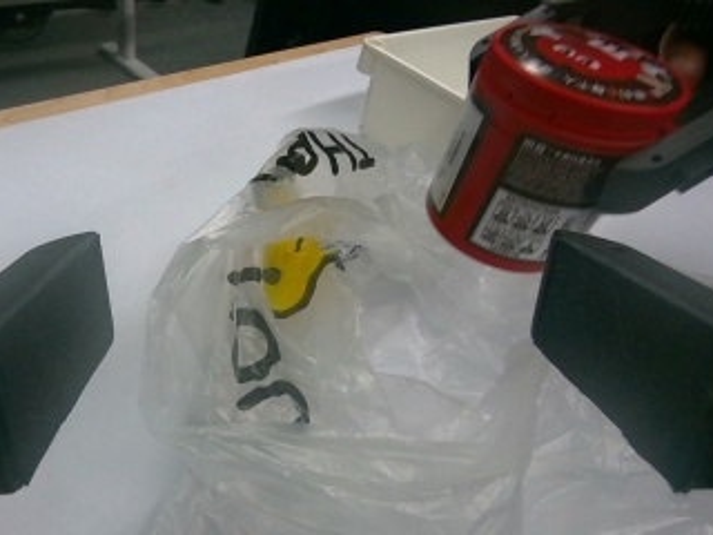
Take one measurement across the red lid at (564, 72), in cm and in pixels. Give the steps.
Actual size: about 6.0 cm
Edge pixels: (491, 48), (679, 111)
Size in pixels = sqrt((679 - 491)^2 + (111 - 48)^2) = 198 px
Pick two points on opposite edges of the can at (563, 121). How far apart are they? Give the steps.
Actual size: about 8.9 cm
Edge pixels: (492, 264), (606, 37)
Size in pixels = sqrt((606 - 492)^2 + (264 - 37)^2) = 254 px
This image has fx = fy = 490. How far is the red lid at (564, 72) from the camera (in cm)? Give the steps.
Distance from the camera = focal length * actual size / size in pixels = 490 * 6.0 / 198 = 14.8 cm
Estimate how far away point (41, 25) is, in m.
1.858
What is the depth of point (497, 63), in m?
0.162
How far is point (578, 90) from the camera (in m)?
0.147
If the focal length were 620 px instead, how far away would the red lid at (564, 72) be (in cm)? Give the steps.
Distance from the camera = focal length * actual size / size in pixels = 620 * 6.0 / 198 = 18.8 cm
